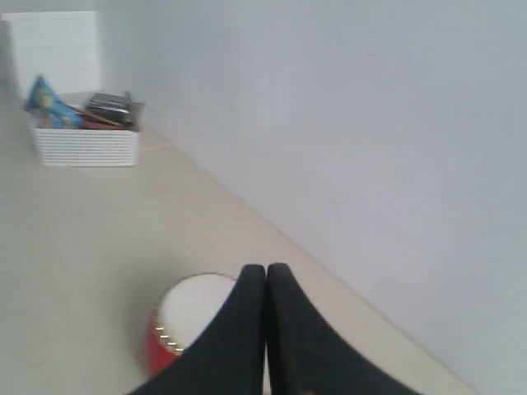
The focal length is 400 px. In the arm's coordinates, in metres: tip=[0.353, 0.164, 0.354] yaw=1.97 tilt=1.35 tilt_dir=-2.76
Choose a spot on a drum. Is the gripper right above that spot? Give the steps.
Drum: at (184, 321)
Where the gripper would land: below the image
Error right in the image ~ -0.055 m
Error up in the image ~ 0.208 m
Image right, in the arm's axes = (cos(yaw), sin(yaw)) = (cos(1.97), sin(1.97)) = (-0.389, 0.921)
Image up, in the arm's axes = (-sin(yaw), cos(yaw)) = (-0.921, -0.389)
Move = error right * image right + error up * image up = -0.055 * (-0.389, 0.921) + 0.208 * (-0.921, -0.389) = (-0.170, -0.132) m
New position = tip + move = (0.353, 0.164) + (-0.170, -0.132) = (0.183, 0.032) m
Distance to move = sqrt((-0.170)**2 + (-0.132)**2) = 0.215 m
Lined up (within 0.02 m)? 0.215 >= 0.02, so no
